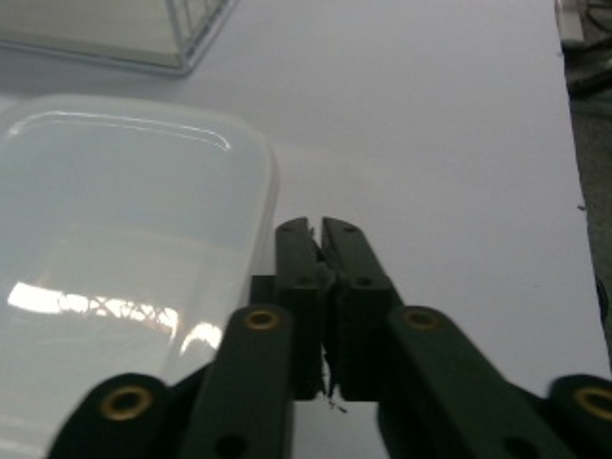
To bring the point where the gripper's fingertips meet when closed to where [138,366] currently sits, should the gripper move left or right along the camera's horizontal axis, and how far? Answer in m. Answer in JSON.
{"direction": "left", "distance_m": 0.070}

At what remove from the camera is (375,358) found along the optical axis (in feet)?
0.26

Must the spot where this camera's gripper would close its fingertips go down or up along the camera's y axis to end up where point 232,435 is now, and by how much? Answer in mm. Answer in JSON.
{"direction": "down", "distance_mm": 17}

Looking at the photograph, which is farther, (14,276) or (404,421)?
(14,276)

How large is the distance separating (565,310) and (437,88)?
0.15m

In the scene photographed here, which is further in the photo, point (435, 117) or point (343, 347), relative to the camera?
point (435, 117)

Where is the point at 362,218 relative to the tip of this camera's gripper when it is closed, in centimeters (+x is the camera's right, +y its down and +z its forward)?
(2.6, -1.2, 9.4)

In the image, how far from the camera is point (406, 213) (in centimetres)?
20.9

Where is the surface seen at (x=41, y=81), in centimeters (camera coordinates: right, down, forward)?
(-17.3, -9.7, 26.0)

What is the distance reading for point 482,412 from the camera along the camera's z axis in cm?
5.2

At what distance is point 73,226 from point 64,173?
3.1 centimetres

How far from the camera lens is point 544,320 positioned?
0.592 feet

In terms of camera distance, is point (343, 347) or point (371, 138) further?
point (371, 138)

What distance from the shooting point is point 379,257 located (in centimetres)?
19.4

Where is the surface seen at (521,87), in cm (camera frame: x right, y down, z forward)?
(13.2, -8.8, 26.2)

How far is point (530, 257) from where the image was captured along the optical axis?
0.20m

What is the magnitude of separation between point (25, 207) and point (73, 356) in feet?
0.28

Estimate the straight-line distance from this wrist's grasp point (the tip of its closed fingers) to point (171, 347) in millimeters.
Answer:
91

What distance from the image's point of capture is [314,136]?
0.776 ft

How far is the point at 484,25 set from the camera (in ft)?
0.97

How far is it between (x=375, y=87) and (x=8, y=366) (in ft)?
0.79

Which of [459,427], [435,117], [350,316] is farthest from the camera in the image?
[435,117]

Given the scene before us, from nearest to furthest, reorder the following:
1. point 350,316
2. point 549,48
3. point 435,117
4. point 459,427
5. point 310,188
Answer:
point 459,427, point 350,316, point 310,188, point 435,117, point 549,48

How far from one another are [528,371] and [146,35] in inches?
11.04

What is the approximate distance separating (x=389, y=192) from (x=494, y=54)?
5.50 inches

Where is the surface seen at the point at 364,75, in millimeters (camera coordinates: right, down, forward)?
(37, -98, 266)

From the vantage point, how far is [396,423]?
7.0 cm
